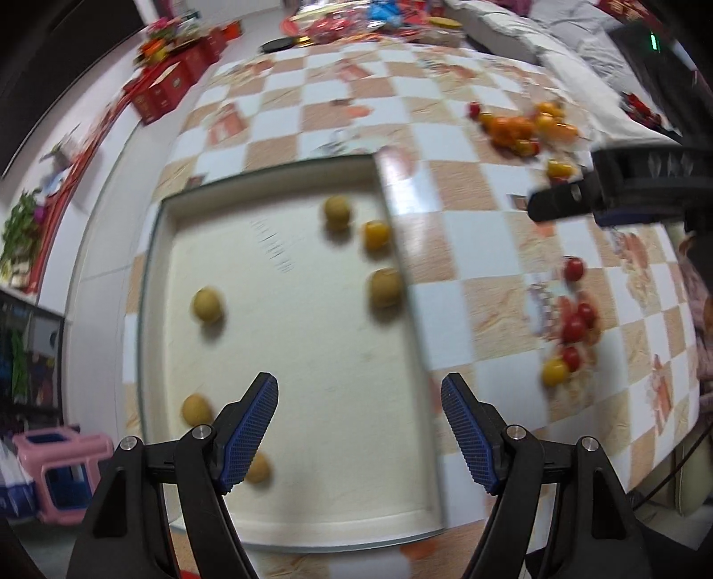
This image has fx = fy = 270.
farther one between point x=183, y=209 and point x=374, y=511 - Point x=183, y=209.
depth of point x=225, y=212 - 8.9 in.
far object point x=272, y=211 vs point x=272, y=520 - Point x=272, y=211.
